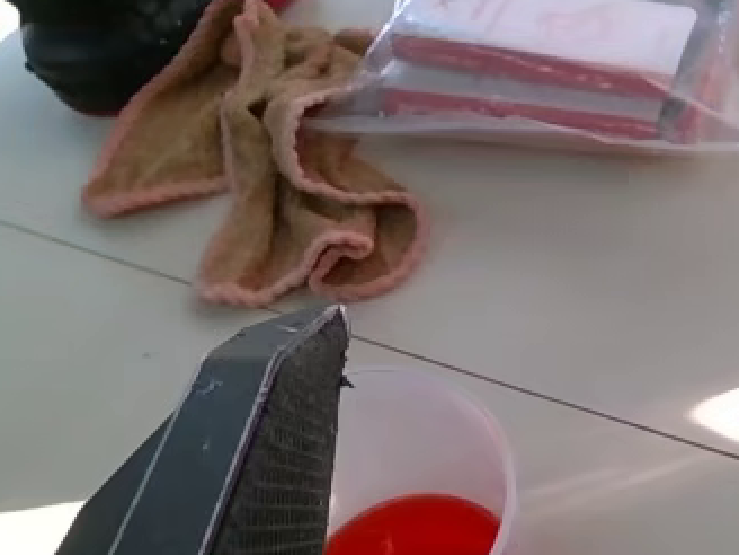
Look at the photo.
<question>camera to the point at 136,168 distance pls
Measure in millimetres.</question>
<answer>Approx. 589 millimetres</answer>
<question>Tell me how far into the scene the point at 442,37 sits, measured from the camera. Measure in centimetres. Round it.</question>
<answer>Approx. 50 centimetres</answer>
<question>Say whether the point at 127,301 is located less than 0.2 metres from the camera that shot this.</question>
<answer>No</answer>
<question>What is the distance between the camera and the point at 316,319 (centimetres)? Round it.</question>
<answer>Approx. 9 centimetres</answer>
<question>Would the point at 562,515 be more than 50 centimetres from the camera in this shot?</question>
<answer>No</answer>
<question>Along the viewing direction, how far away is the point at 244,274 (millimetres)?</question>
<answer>Approx. 480 millimetres</answer>
